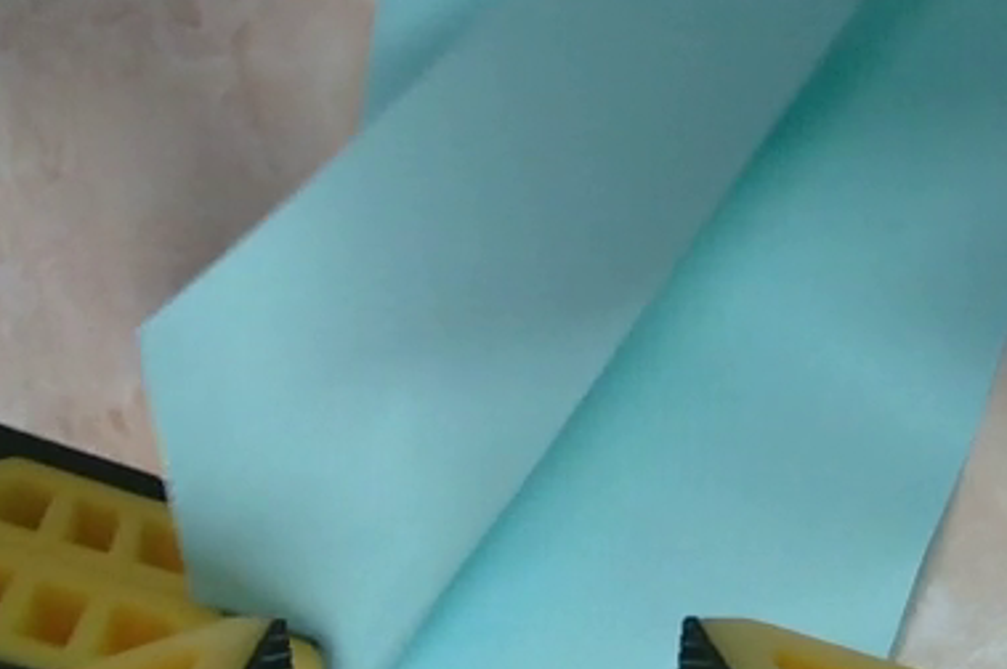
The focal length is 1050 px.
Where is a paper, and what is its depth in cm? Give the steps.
Location: (761, 463)
Edges: (641, 325), (931, 531)
Span in pixels = sqrt((931 - 641)^2 + (531 - 325)^2) = 356 px
Physical span ≈ 4.6 cm
Depth = focal length * physical span / span in pixels = 1050 * 4.6 / 356 = 13.6 cm
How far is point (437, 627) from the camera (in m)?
0.194
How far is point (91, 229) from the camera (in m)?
0.275
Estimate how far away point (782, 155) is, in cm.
13.1
